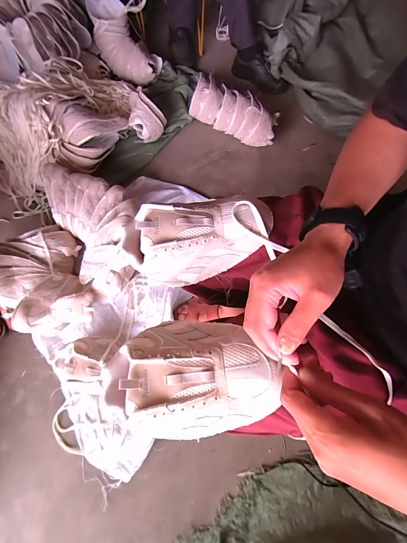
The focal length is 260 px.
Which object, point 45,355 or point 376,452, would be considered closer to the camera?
point 376,452

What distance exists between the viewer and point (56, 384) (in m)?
0.80

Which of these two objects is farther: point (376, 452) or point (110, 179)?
point (110, 179)

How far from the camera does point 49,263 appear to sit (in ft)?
2.60

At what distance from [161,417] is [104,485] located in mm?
575

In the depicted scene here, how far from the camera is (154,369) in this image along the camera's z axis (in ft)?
1.12

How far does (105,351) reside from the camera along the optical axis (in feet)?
2.48

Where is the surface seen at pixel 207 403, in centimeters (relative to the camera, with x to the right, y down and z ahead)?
(0.3, 15.5, 33.1)

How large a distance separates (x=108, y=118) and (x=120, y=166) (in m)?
0.18

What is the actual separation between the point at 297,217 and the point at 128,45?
1.30 meters

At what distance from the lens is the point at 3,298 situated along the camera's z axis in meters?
0.72

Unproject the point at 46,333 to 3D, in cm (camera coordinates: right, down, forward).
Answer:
(-45.0, 17.2, 74.7)

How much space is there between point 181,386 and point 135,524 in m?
0.61

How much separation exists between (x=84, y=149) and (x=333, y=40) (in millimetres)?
1029

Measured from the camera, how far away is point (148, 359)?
1.104 feet

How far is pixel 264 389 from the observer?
0.32 m

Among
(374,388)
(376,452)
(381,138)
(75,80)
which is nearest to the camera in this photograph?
(376,452)

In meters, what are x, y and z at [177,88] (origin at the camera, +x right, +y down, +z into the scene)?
(-0.124, -0.856, 1.137)

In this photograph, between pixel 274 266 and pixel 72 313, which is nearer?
pixel 274 266

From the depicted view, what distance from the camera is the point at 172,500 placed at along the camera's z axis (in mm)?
707

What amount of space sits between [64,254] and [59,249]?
21mm

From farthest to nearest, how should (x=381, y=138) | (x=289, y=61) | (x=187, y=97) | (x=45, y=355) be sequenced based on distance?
1. (x=187, y=97)
2. (x=289, y=61)
3. (x=45, y=355)
4. (x=381, y=138)

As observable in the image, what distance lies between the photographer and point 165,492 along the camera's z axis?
0.71 metres
